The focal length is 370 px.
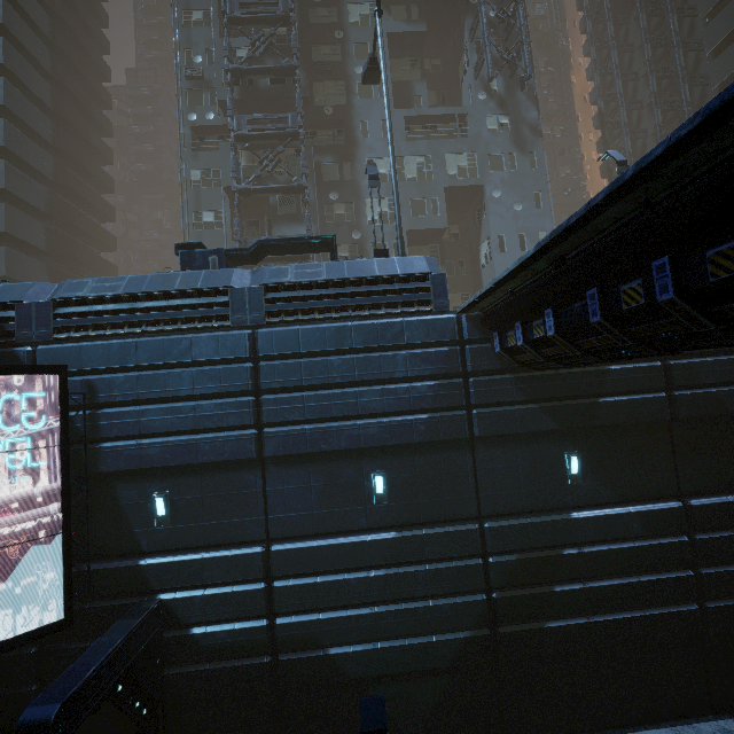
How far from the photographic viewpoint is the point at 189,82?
84.8ft

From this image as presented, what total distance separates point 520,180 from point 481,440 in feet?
76.8

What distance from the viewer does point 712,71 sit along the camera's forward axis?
2911 centimetres

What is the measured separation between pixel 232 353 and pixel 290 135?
1930 centimetres

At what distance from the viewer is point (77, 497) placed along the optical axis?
10023 millimetres

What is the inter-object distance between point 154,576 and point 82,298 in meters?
7.99

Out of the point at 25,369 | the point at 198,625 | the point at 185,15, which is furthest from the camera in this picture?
the point at 185,15

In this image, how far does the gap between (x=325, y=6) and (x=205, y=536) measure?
35335mm

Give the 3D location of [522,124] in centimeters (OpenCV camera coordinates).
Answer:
(1133, -1769, 2677)

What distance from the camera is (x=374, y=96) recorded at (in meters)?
26.4

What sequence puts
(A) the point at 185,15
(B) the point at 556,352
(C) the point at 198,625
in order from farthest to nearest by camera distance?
(A) the point at 185,15
(C) the point at 198,625
(B) the point at 556,352

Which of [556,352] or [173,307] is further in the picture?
[173,307]

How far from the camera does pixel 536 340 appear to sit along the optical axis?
28.0ft

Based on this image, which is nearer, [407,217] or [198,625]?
[198,625]

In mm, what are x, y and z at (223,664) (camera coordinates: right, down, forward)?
(-3796, 7850, 9680)

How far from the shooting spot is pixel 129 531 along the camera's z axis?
32.9 feet

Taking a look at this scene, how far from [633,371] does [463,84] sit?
28497mm

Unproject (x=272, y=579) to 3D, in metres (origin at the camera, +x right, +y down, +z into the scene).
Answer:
(-2.60, 5.84, 10.08)

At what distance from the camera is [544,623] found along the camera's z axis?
10172 millimetres

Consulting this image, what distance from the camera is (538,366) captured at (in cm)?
964

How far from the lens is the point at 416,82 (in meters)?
28.3

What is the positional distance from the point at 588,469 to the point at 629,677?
5.79 m

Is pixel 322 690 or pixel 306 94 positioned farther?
pixel 306 94
